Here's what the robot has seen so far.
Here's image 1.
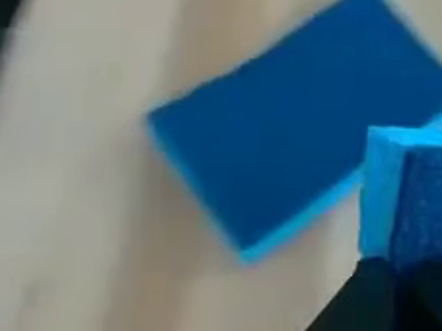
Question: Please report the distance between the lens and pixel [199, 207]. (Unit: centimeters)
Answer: 23.7 centimeters.

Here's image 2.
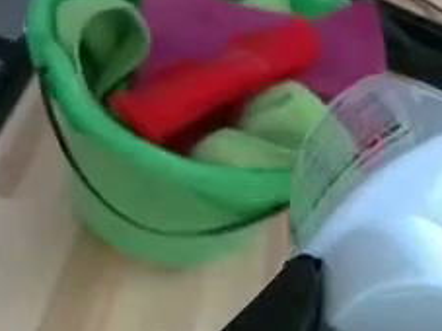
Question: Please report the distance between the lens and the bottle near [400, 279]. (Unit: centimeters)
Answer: 8.1 centimeters.

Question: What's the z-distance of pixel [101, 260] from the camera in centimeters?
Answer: 37.5 centimeters.

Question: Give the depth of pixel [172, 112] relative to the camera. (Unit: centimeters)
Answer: 26.8 centimeters.

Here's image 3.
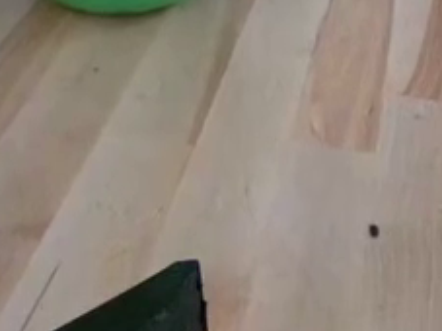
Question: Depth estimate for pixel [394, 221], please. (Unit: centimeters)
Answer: 27.7 centimeters.

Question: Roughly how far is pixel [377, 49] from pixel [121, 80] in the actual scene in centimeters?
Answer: 14.4 centimeters.

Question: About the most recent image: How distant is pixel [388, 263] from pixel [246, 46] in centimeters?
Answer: 16.5 centimeters.

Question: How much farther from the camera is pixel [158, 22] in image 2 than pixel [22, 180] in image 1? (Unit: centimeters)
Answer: 5.7 centimeters.

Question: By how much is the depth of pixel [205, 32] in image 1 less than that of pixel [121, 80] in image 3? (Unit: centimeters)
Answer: 8.4 centimeters.

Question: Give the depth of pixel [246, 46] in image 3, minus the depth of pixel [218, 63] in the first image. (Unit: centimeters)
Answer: 11.0 centimeters.

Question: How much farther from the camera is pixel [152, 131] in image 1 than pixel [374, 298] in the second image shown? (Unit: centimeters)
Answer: 15.6 centimeters.

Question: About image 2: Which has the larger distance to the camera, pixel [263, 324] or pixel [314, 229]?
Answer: Pixel [314, 229].

